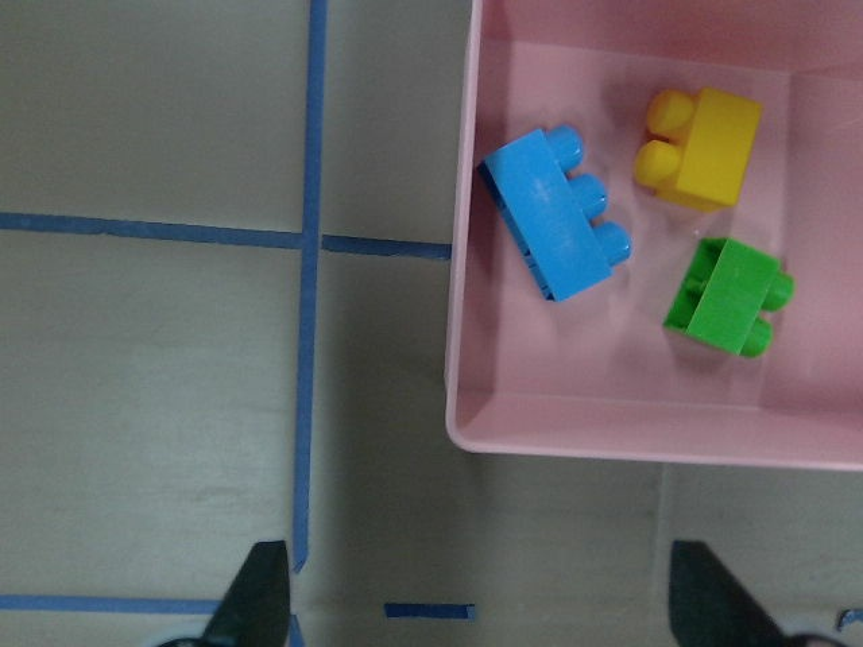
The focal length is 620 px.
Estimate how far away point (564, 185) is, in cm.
36.2
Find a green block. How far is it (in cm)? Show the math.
Pixel: (732, 282)
Edge pixels: (712, 344), (754, 249)
Apparent size = √((754 - 712)² + (344 - 249)²) = 104 px
Actual size ≈ 6.2 cm
Distance = focal length · actual size / apparent size = 620 · 6.2 / 104 = 37.0 cm
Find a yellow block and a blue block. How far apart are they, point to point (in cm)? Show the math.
Yellow block: at (693, 167), depth ≈ 36.1 cm
Blue block: at (546, 208), depth ≈ 36.3 cm
Offset in the image plane ≈ 8.8 cm
Depth offset = 36.3 - 36.1 = 0.2 cm
Distance = √(offset in the image plane² + depth offset²) = √(8.8² + 0.2²) = 8.8 cm
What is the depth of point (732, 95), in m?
0.360
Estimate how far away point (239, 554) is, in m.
0.424
